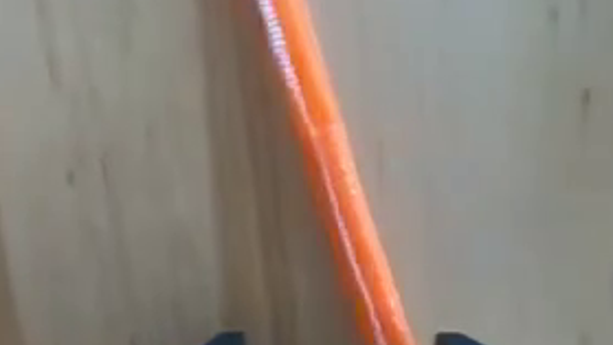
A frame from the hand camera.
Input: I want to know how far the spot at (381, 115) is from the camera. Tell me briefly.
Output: Relative to the camera, the spot at (381, 115) sits at a depth of 10.5 centimetres.
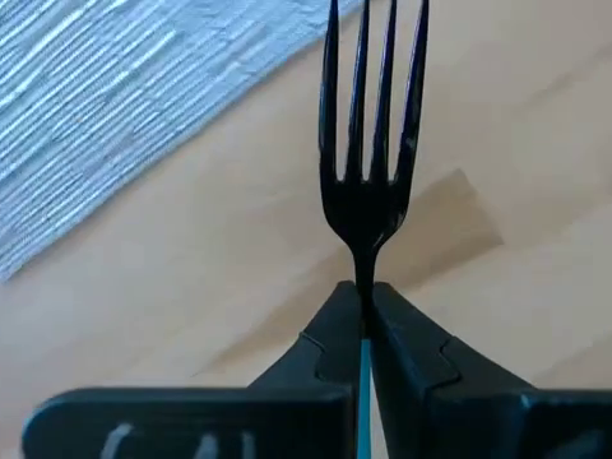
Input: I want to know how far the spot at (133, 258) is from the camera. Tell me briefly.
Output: Relative to the camera, the spot at (133, 258) sits at a depth of 16.1 centimetres.
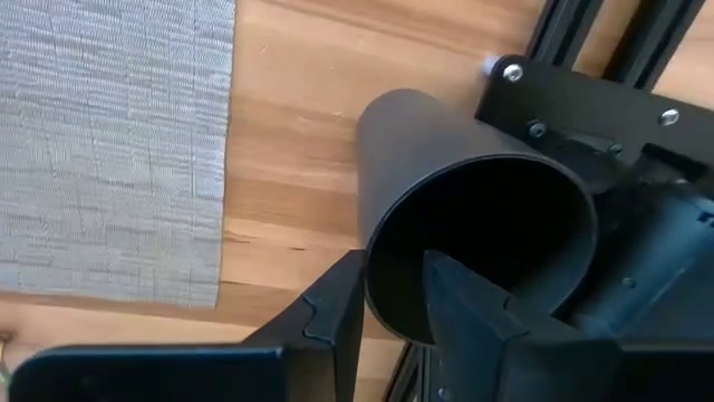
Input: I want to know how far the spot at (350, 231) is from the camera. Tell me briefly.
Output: Relative to the camera, the spot at (350, 231) sits at a depth of 26.1 centimetres.
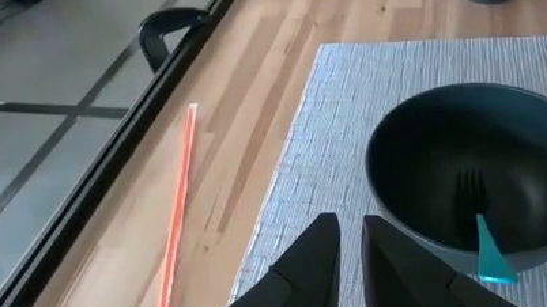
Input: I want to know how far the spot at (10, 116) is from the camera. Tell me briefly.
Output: Relative to the camera, the spot at (10, 116) sits at a depth of 235.8 centimetres.
